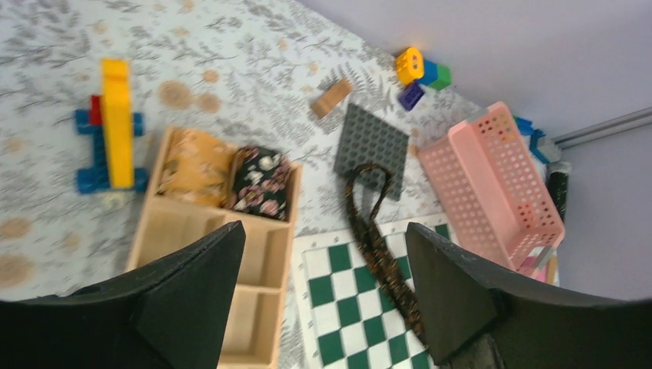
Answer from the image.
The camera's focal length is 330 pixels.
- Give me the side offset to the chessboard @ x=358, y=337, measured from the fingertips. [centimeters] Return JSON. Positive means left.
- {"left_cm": -4.5}
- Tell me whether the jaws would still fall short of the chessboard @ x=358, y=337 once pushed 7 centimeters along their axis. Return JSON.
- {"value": false}
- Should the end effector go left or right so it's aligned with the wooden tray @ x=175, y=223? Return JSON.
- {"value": "left"}
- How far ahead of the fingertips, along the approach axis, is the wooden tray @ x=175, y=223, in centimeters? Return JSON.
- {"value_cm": 12.8}
